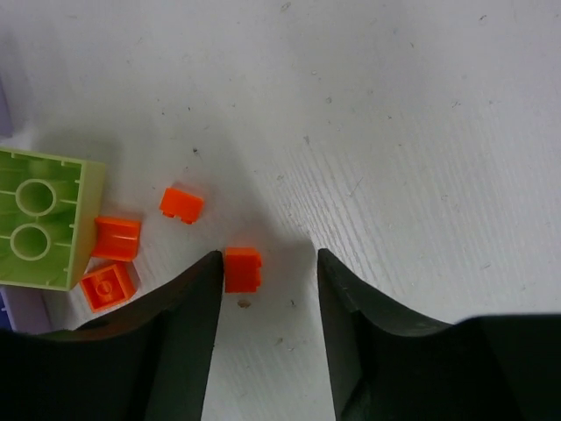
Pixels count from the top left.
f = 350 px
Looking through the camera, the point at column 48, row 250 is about 0.123 m away.
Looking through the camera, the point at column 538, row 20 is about 0.164 m away.
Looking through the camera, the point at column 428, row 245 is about 0.165 m away.
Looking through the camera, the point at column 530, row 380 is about 0.031 m away.
